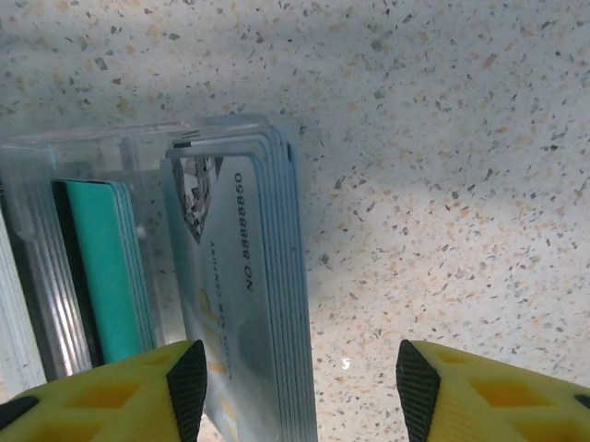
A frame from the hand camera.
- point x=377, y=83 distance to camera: 0.136 metres.
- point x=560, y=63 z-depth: 0.137 metres.
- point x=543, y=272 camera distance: 0.156 metres.
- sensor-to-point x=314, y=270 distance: 0.151 metres.
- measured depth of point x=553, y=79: 0.138 metres.
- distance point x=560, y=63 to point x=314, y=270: 0.125 metres.
